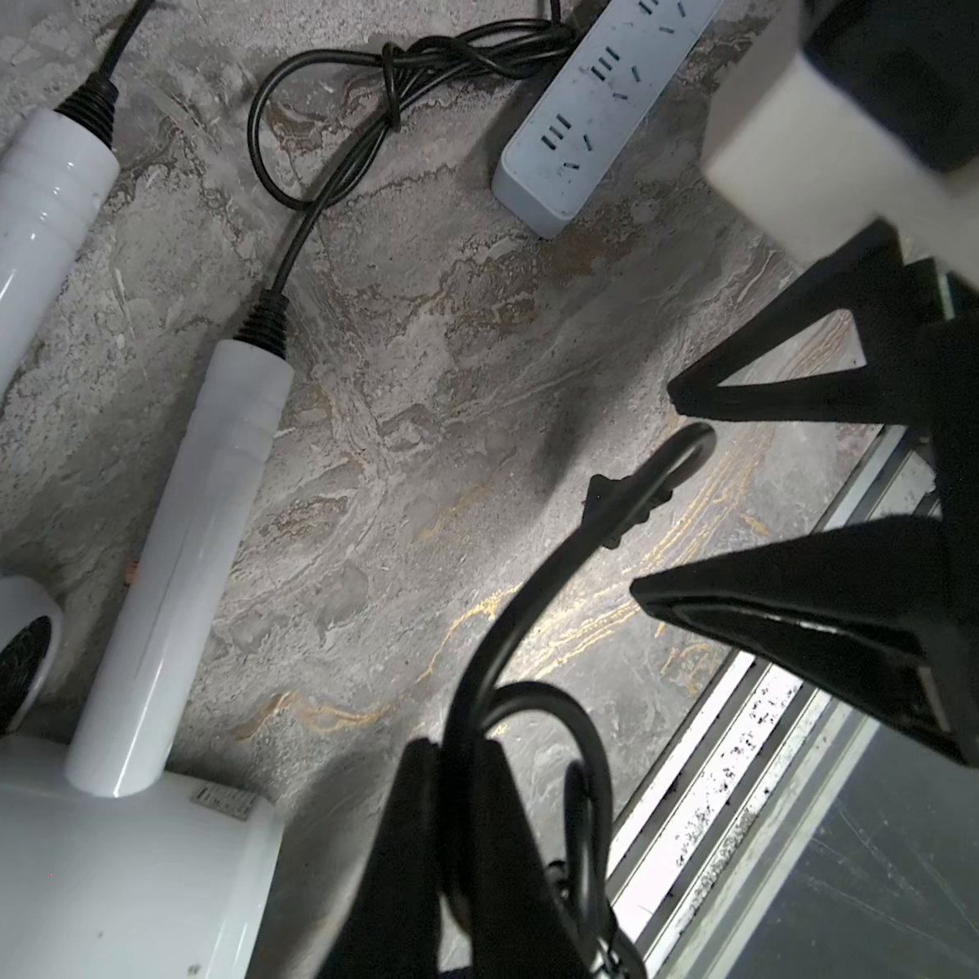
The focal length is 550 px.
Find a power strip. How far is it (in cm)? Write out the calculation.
Position in the image: (561, 151)
Opposite edges: (562, 68), (639, 123)
Apparent span = √((639 − 562)² + (123 − 68)²) = 95 px
Actual span ≈ 4.3 cm
Distance = focal length × actual span / apparent span = 550 × 4.3 / 95 = 24.9 cm
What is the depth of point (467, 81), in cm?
27.5
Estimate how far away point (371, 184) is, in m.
0.265
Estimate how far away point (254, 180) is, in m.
0.256
